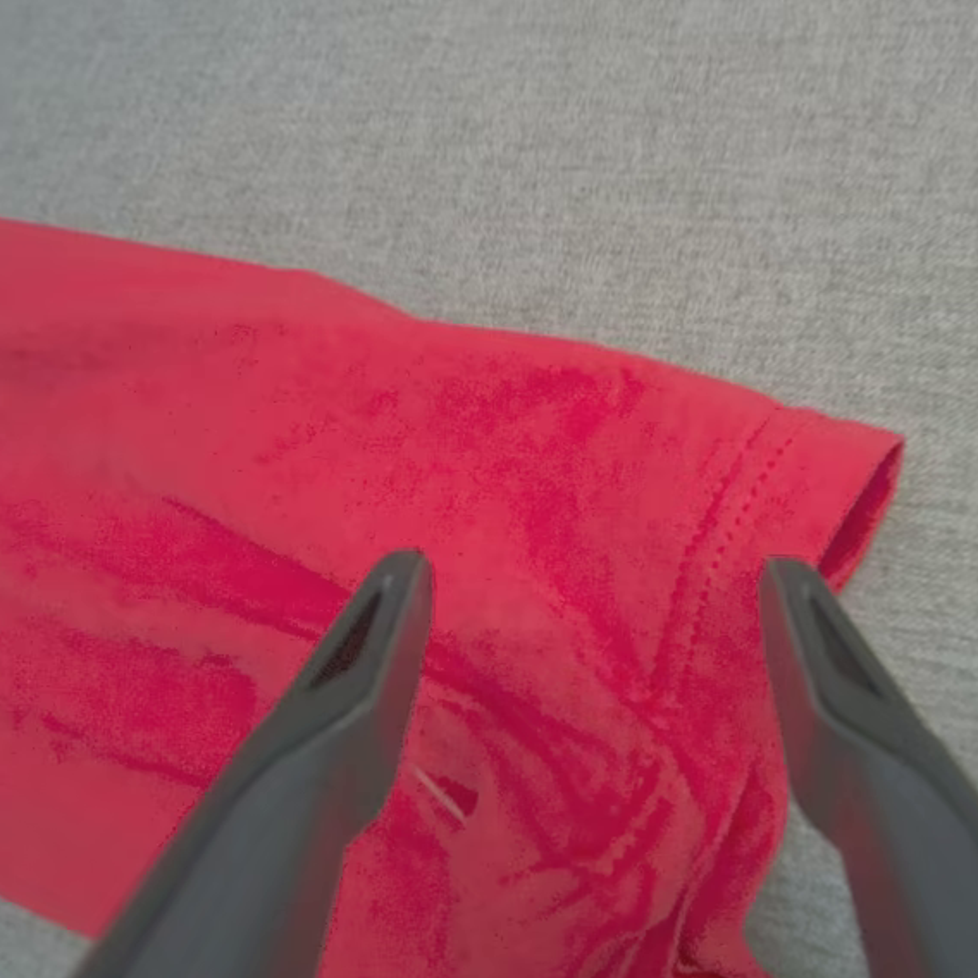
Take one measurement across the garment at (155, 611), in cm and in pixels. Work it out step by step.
Real size ~ 14.1 cm
Edge pixels: (75, 929), (244, 263)
Size in the image = sqrt((244 - 75)**2 + (929 - 263)**2) = 687 px
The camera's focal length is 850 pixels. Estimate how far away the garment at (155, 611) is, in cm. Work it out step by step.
Depth = focal length * real size / size in the image = 850 * 14.1 / 687 = 17.4 cm
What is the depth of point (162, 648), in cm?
17.5
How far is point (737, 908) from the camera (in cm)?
12.7
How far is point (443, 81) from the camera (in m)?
0.20
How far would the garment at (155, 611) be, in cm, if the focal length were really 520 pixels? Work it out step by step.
Depth = focal length * real size / size in the image = 520 * 14.1 / 687 = 10.7 cm
